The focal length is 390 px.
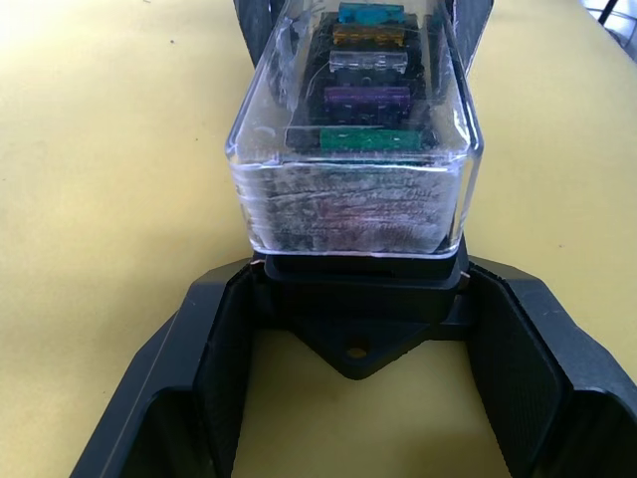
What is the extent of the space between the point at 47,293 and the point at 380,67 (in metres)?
0.099

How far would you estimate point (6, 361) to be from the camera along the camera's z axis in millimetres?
87

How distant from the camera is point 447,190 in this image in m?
0.068

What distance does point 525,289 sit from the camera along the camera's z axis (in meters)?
0.070

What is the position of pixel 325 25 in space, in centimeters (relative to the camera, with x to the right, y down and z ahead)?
(0.1, -4.8, 8.9)

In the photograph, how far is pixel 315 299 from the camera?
0.255 feet

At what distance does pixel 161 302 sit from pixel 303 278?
0.043 metres

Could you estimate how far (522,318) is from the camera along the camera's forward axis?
66 millimetres

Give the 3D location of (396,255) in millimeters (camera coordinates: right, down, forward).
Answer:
(16, 4, 79)

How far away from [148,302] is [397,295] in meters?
0.061

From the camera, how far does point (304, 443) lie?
7.9 cm

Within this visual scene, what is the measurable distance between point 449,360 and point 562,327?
0.102 ft

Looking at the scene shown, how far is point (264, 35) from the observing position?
3.55 inches

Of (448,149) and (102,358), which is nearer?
(448,149)

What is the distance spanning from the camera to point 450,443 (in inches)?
3.12

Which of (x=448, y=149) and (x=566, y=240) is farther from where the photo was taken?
(x=566, y=240)

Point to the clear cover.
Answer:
(355,130)
